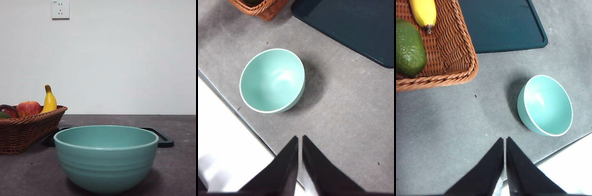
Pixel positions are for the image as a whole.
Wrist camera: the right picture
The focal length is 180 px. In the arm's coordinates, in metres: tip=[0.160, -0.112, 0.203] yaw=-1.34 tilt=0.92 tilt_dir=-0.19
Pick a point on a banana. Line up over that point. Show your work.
Banana: pixel (424, 12)
Spot straight below the gripper: (445, 168)
Offset right in the picture ~ -0.074 m
Offset up in the picture ~ 0.220 m
Picture right, in the arm's axes = (cos(yaw), sin(yaw)) = (cos(-1.34), sin(-1.34)) = (0.229, -0.973)
Picture up, in the arm's axes = (-sin(yaw), cos(yaw)) = (0.973, 0.229)
Move = offset right * picture right + offset up * picture up = -0.074 * (0.229, -0.973) + 0.220 * (0.973, 0.229) = (0.197, 0.122) m
Goal = tip + move = (0.160, -0.112) + (0.197, 0.122) = (0.357, 0.010) m
Length of the move = sqrt(0.197**2 + 0.122**2) = 0.232 m
Lined up before moving (within 0.02 m)? 0.232 >= 0.02, so no
